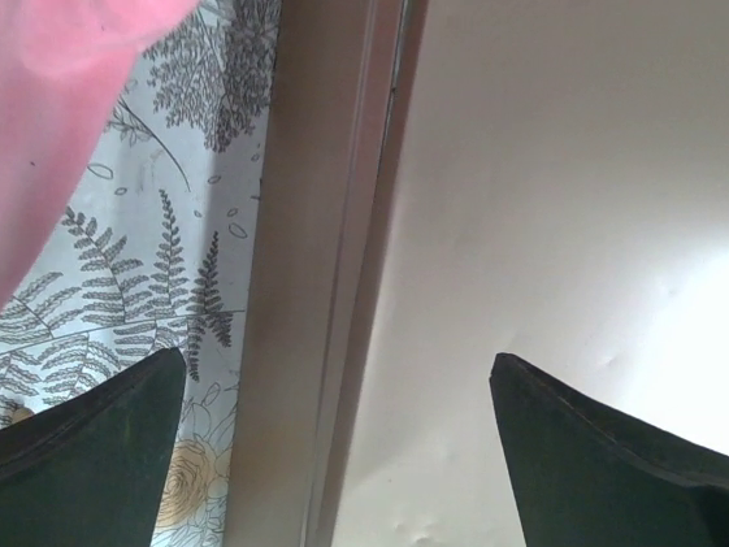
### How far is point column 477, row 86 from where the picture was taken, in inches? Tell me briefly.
Around 7.2 in.

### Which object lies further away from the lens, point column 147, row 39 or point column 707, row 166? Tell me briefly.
Point column 707, row 166, it's more distant.

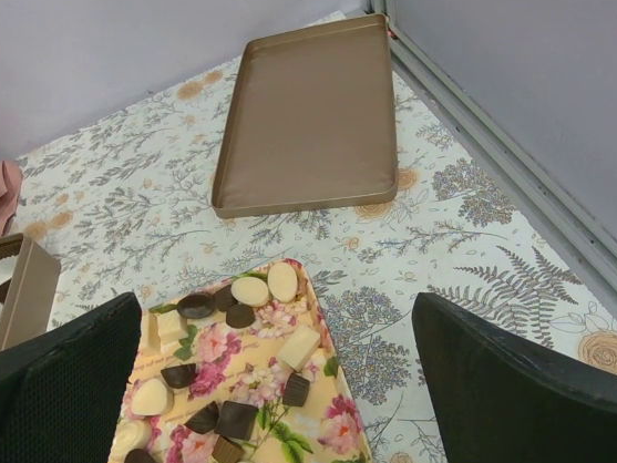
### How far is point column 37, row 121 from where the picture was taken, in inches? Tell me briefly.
Around 26.6 in.

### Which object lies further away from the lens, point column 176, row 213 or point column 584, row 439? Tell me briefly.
Point column 176, row 213, it's more distant.

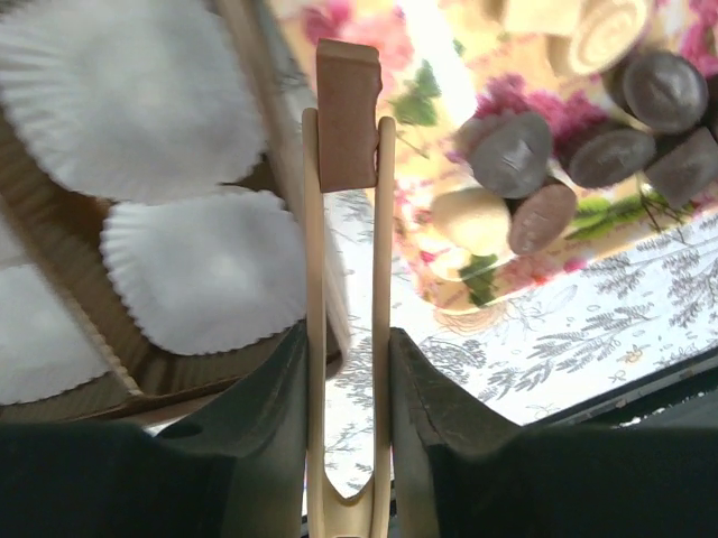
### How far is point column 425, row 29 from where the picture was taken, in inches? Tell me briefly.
Around 7.2 in.

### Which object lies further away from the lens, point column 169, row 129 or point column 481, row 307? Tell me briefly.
Point column 481, row 307, it's more distant.

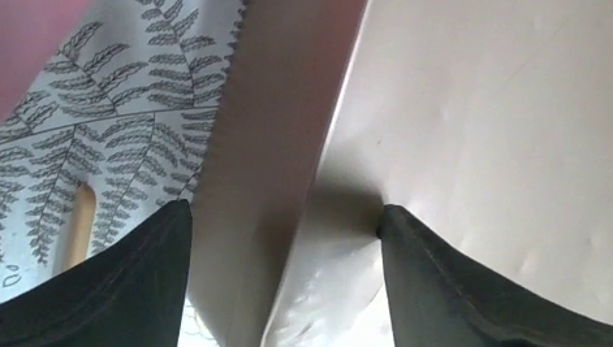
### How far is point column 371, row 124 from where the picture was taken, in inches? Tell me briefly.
Around 5.7 in.

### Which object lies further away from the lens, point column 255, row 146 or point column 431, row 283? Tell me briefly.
Point column 255, row 146, it's more distant.

